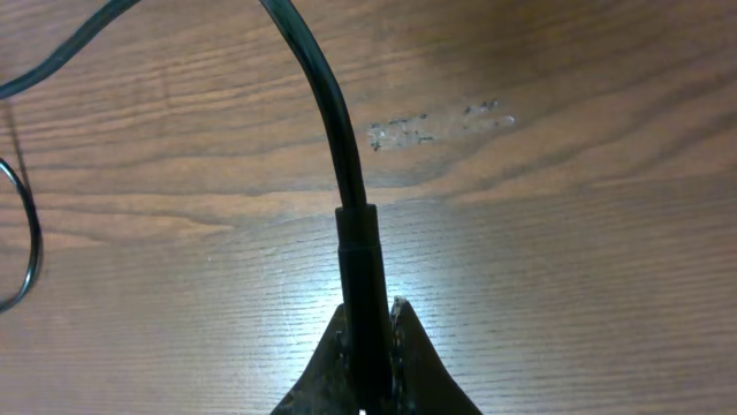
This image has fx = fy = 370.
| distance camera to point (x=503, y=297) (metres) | 0.22 |
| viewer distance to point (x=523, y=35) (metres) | 0.20 |
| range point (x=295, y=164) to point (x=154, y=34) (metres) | 0.12 |
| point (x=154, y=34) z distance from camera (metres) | 0.24 |
